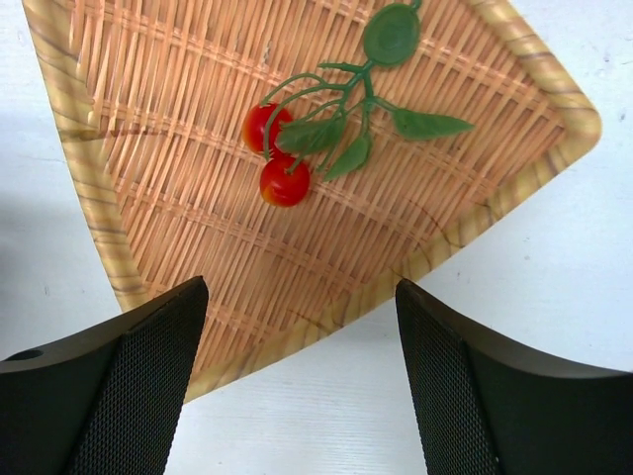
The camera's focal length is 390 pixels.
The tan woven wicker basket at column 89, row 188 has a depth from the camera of 7.0 inches.
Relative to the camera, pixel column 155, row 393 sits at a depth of 4.1 inches.
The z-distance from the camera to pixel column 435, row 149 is 6.9 inches.
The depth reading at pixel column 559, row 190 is 7.7 inches.
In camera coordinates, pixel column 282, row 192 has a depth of 7.0 inches.
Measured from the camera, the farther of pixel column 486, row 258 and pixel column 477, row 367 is pixel column 486, row 258.
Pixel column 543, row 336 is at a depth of 9.3 inches.
